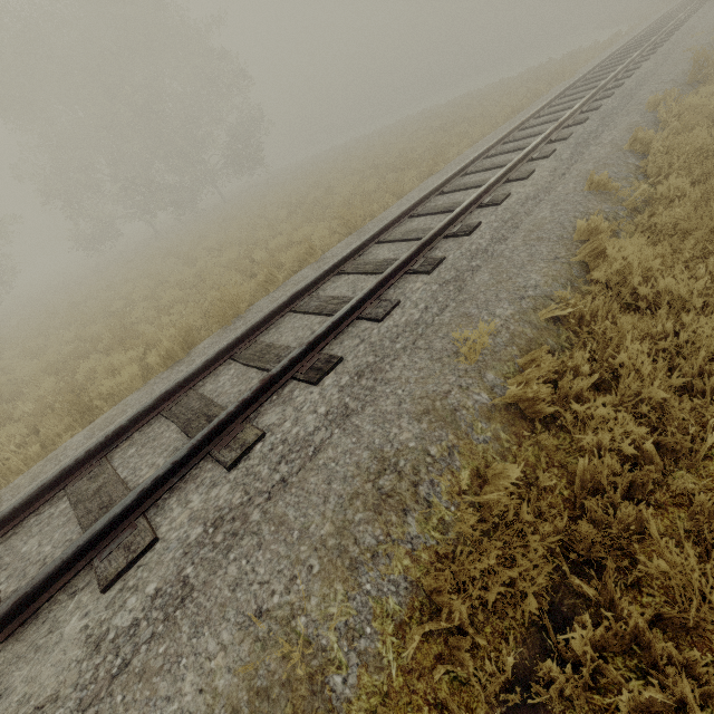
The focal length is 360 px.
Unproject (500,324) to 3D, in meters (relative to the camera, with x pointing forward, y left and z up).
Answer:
(3.95, -1.59, 0.36)

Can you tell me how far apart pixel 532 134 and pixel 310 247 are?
684cm

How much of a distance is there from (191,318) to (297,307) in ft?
13.0

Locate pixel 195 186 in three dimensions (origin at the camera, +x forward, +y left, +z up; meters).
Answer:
(28.42, 12.83, 13.54)

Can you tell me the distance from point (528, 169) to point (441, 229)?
324 cm

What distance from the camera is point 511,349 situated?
367 centimetres

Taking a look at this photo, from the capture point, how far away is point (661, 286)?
356cm

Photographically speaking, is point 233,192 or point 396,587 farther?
point 233,192

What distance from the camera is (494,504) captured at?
8.64 feet

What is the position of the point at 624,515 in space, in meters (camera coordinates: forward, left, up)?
(2.26, -1.69, -1.01)

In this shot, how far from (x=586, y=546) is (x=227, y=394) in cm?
392

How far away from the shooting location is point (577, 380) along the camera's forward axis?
3.16 m

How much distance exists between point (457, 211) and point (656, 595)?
5693mm

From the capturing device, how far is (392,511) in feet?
8.86

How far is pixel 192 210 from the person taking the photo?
3100cm

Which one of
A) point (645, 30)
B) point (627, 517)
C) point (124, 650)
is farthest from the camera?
point (645, 30)

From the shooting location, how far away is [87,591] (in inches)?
112

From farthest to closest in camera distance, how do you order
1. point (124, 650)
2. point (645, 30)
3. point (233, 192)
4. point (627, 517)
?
point (233, 192) → point (645, 30) → point (124, 650) → point (627, 517)

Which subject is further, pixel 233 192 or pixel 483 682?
pixel 233 192
